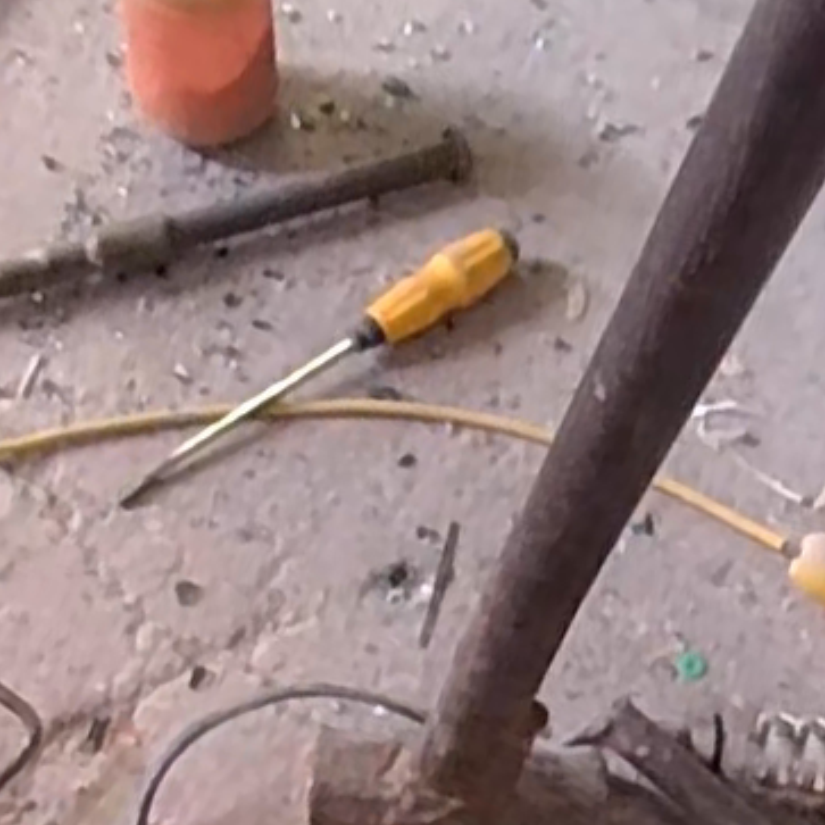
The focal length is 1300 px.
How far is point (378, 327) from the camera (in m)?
0.691
